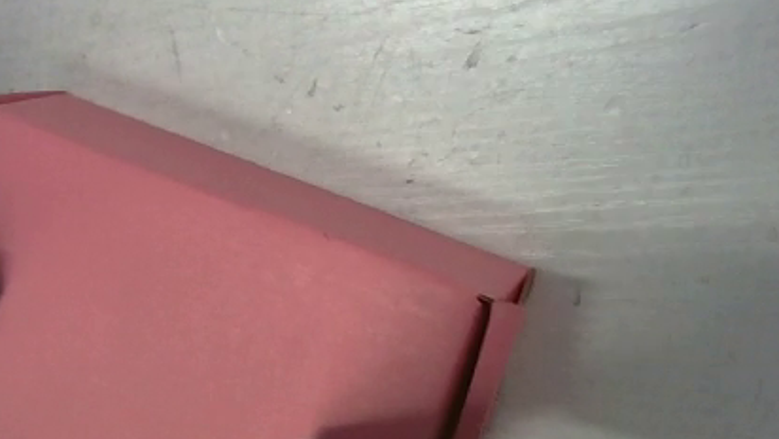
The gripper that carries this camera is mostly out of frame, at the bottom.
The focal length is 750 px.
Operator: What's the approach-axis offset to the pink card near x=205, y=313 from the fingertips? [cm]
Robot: 2.0 cm
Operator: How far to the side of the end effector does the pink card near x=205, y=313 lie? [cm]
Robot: left 4.1 cm
